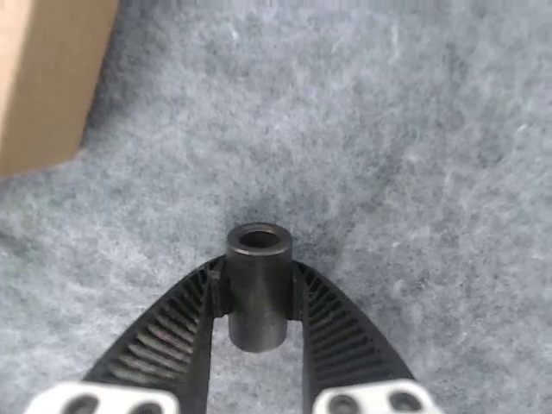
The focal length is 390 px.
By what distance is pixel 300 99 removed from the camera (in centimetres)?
12.0

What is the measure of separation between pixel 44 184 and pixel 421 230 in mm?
120

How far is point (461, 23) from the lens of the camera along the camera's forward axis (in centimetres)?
11.6

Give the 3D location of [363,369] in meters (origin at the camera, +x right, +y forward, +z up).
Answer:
(0.017, 0.084, -0.035)

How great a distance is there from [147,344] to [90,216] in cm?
5.5

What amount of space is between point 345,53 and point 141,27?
0.200 ft

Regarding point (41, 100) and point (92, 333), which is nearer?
point (41, 100)

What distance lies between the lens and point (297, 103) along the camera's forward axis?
120mm

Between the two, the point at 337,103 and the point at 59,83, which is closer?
the point at 59,83

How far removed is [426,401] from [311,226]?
63 mm

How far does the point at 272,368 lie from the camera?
13.2 cm

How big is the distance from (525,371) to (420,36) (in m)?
0.118

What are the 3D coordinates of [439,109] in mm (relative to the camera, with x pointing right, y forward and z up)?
(48, 120, 30)

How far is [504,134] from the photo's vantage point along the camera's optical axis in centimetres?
12.2

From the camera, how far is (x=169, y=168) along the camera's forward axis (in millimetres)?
122

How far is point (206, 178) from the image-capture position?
12.3 centimetres

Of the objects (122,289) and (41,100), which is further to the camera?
(122,289)

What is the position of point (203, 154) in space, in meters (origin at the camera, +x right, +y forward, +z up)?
(-0.025, 0.122, 0.017)

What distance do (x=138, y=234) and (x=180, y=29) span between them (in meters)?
0.064

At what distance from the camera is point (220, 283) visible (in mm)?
109

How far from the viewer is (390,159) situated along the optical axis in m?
0.123
